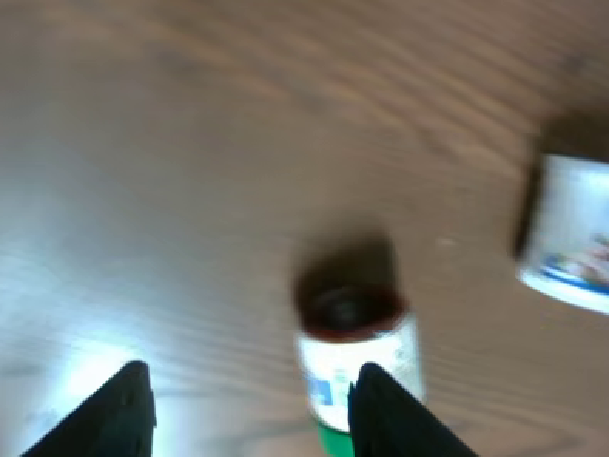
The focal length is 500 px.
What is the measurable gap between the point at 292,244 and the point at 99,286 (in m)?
0.11

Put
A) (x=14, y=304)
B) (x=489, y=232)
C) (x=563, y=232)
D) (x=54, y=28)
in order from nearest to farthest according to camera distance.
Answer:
1. (x=54, y=28)
2. (x=14, y=304)
3. (x=563, y=232)
4. (x=489, y=232)

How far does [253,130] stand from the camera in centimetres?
27.9

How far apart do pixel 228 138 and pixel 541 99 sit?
0.692 ft

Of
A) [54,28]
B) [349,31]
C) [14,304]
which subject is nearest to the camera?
[54,28]

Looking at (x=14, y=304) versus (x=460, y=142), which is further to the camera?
(x=460, y=142)

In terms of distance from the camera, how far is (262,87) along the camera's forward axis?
27.5cm

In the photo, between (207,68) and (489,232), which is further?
(489,232)

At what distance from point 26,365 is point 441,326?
0.871 ft

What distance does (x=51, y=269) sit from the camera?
258 millimetres

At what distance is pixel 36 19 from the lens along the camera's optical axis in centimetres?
22.7

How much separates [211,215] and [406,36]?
0.15 meters

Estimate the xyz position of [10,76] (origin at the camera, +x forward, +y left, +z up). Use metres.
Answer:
(0.229, 0.145, 0.075)

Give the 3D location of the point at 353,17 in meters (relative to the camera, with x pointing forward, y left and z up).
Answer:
(0.285, -0.027, 0.119)

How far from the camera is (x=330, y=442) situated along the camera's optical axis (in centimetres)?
29.5

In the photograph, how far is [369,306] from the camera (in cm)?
28.9

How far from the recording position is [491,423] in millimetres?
398

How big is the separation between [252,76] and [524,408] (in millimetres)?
325

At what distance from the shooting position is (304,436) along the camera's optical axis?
342 millimetres

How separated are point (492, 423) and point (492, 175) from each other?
191 millimetres

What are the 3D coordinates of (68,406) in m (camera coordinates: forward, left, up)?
(0.280, 0.137, -0.104)

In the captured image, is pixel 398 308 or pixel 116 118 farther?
pixel 398 308

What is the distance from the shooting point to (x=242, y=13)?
0.26 metres
